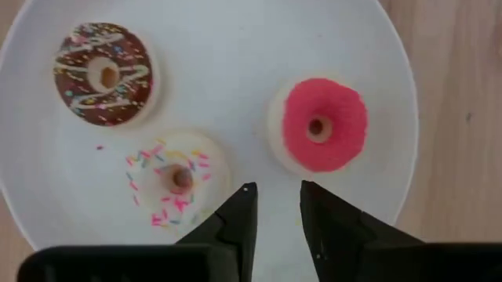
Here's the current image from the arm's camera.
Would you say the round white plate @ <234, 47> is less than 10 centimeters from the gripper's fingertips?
Yes.
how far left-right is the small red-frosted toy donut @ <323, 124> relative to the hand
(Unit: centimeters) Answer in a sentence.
For the fingers to line up with the small red-frosted toy donut @ <323, 124>, the hand should shift 2 centimeters to the right.
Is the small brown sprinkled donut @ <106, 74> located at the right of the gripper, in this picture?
No.
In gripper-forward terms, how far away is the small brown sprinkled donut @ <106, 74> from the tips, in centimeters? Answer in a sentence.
Counting only the direction the gripper points, the small brown sprinkled donut @ <106, 74> is ahead of the jaw tips by 2 centimeters.
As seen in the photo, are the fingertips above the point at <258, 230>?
Yes.
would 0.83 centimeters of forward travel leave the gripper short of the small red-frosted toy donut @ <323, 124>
Yes.
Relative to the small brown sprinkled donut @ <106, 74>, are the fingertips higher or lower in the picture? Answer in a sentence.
The fingertips are lower in the picture.
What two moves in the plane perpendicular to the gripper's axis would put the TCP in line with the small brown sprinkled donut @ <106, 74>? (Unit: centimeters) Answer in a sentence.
It's 8 centimeters to the left and 5 centimeters up in the gripper's frame.
